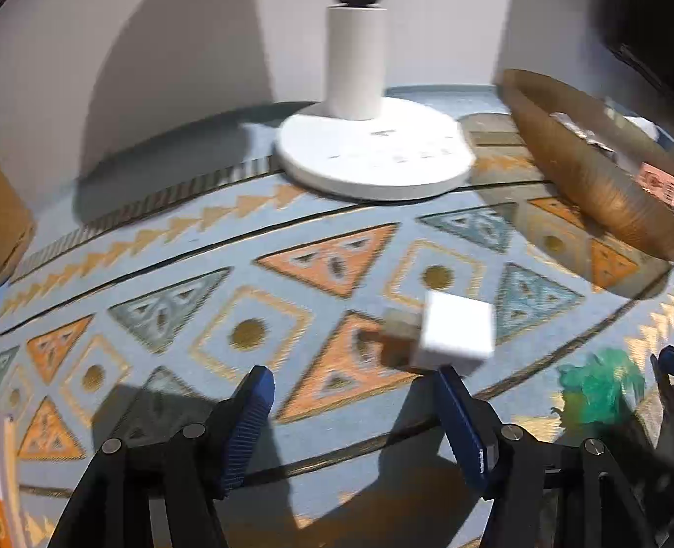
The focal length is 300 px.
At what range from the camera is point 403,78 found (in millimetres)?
278

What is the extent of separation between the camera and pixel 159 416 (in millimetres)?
110

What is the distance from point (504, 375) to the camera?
118mm

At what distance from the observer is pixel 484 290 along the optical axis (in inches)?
5.75

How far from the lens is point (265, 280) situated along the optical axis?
15.4cm

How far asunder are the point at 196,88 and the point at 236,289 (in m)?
0.22

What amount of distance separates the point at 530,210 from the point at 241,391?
216 millimetres

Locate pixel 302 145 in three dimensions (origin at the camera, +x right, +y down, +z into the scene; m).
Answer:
(-0.025, -0.092, 0.203)

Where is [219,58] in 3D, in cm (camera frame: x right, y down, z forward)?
(-11.0, -20.2, 21.3)

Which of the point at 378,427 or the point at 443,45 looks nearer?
the point at 378,427

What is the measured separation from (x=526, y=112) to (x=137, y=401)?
0.949 ft

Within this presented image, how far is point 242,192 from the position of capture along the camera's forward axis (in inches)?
7.87

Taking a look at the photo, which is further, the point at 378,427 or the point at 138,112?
the point at 138,112

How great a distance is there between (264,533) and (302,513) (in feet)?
0.06

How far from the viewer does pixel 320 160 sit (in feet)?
0.63

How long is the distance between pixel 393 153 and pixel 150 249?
6.90 inches

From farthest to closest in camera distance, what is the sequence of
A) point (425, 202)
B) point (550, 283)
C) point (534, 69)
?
point (534, 69) > point (425, 202) > point (550, 283)

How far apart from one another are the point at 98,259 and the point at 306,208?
0.16m

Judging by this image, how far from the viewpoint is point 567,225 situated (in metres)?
0.18

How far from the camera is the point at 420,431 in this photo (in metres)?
0.11

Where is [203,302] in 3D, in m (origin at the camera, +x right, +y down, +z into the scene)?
(-0.070, 0.014, 0.147)

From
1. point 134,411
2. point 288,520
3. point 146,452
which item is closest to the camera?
point 146,452

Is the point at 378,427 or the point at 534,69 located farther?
the point at 534,69
